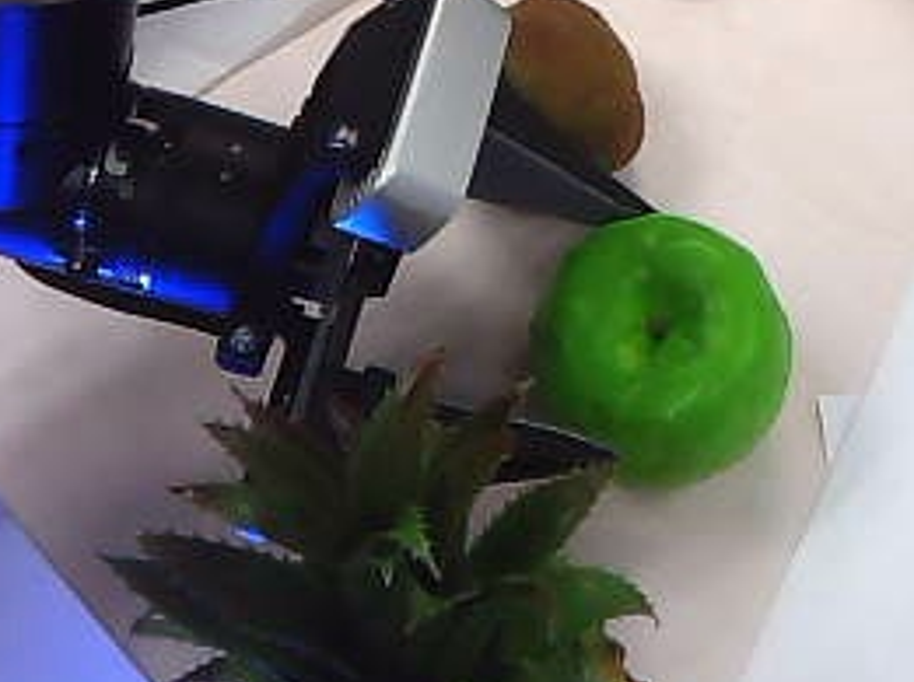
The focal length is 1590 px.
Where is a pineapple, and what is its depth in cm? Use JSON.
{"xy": [397, 641], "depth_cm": 28.5}
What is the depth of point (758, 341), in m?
0.453
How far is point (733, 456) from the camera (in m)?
0.462
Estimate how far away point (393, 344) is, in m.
0.524
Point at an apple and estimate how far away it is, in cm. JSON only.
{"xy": [660, 327], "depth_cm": 46.1}
